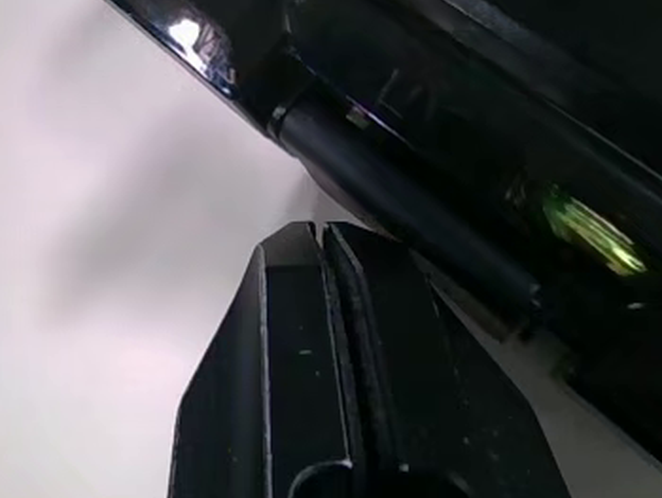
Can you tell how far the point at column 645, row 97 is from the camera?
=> Approx. 3.0in.
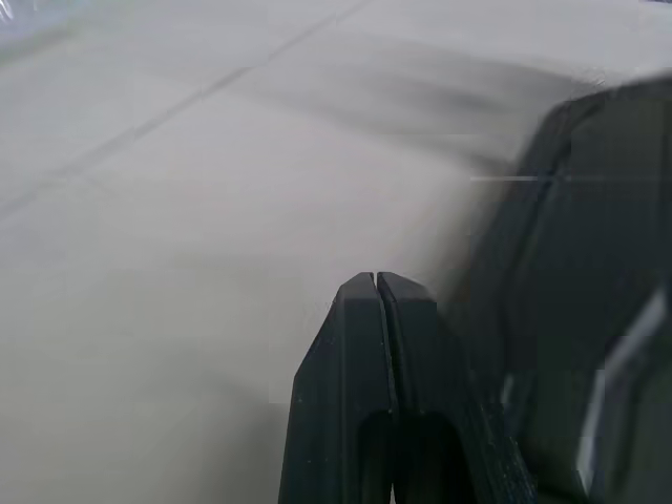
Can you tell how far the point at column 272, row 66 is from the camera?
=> Approx. 11.6in.
